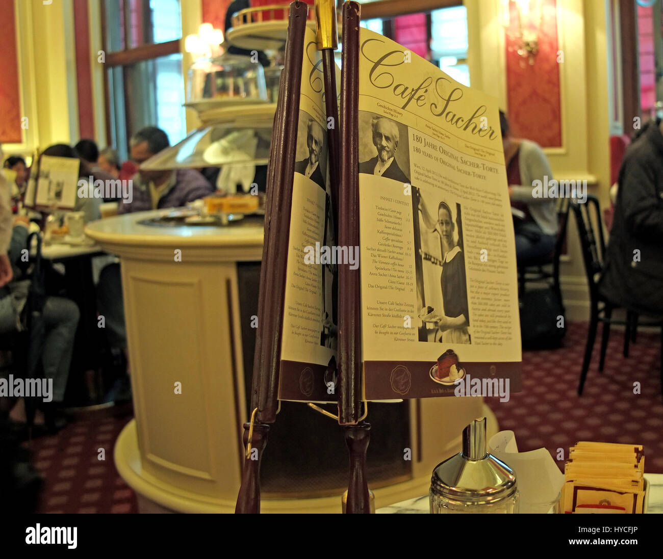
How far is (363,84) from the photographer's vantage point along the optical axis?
0.63m

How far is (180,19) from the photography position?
25.6ft

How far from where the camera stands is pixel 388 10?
20.1 ft

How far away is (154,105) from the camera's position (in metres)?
9.27

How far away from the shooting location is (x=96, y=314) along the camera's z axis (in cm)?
371

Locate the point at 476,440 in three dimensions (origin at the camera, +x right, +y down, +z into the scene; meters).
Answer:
(0.13, 0.14, 0.63)

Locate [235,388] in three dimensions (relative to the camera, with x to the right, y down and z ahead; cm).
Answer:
(-28, 32, 211)

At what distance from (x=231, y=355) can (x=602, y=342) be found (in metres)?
2.30

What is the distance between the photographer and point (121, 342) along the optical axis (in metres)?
3.81

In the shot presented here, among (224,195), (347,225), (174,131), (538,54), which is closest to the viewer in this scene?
(347,225)

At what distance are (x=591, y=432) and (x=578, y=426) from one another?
9 centimetres

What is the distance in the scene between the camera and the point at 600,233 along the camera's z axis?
352cm

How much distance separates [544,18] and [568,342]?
229 cm

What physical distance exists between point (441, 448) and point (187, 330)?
0.88m

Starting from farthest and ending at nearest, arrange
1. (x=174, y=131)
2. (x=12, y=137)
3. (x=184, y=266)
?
(x=174, y=131) > (x=12, y=137) > (x=184, y=266)

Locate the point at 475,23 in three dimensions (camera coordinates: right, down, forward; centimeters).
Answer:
(109, -194, 542)

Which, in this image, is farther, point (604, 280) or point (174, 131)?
point (174, 131)

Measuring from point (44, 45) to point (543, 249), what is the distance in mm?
6458

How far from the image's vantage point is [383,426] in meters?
2.15

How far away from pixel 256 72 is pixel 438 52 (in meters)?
5.77

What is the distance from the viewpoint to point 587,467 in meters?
0.71

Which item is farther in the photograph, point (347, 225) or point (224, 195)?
point (224, 195)

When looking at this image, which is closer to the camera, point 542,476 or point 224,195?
point 542,476
